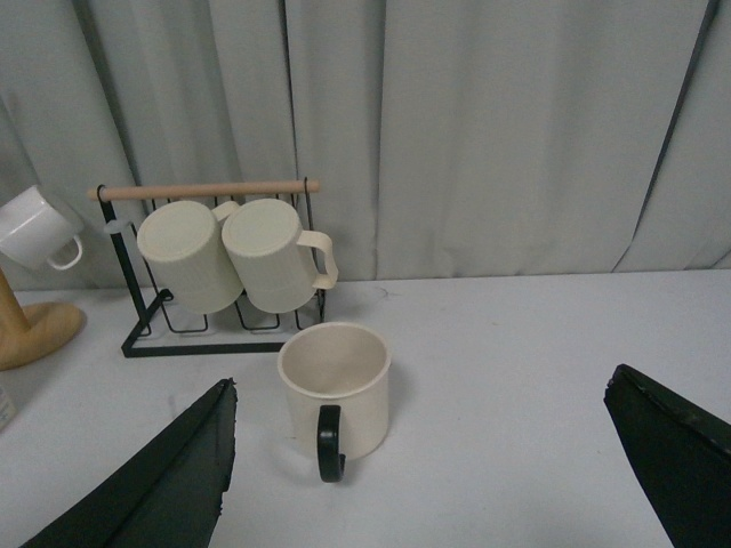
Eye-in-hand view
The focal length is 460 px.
The physical width of the cup seen at (334, 364) comes out to 8.2 centimeters.
Lengthwise, the cup seen at (334, 364) comes in at around 11.8 centimeters.
